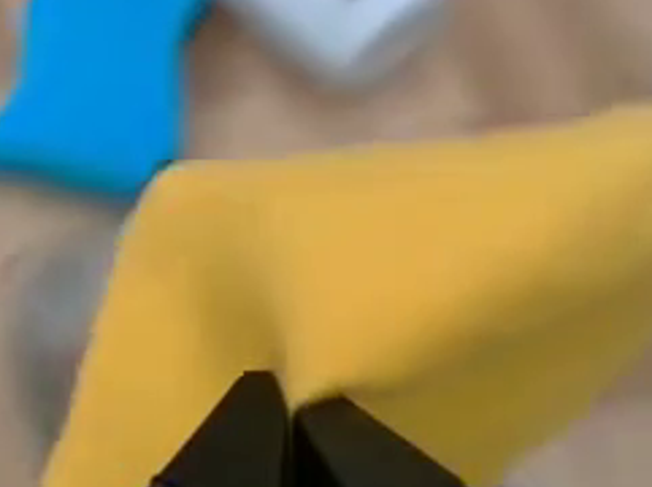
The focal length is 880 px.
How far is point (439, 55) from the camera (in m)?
0.37
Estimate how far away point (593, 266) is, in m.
0.12
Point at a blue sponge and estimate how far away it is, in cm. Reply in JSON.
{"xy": [82, 133], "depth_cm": 31.6}
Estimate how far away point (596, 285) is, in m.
0.12
